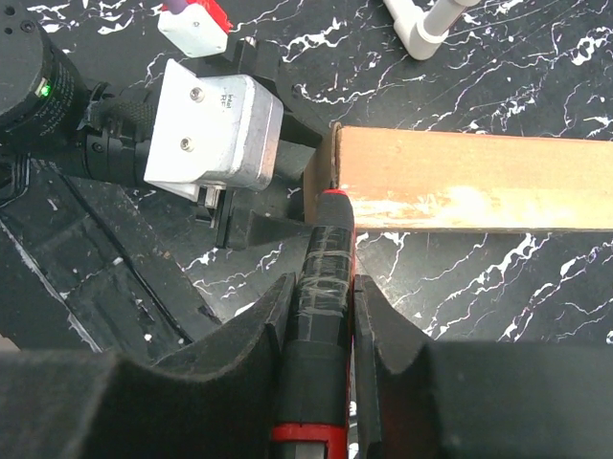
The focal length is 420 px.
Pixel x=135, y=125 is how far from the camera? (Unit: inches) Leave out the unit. 9.0
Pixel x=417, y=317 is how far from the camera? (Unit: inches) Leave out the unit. 16.8
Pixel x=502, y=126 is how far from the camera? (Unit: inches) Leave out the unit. 17.8
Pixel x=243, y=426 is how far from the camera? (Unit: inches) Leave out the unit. 2.7
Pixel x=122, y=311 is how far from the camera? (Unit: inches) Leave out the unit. 15.9
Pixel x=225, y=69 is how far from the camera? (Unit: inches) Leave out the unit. 6.5
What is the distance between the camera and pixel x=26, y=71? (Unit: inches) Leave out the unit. 6.4
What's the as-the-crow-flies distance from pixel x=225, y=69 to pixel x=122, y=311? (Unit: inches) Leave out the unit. 12.2
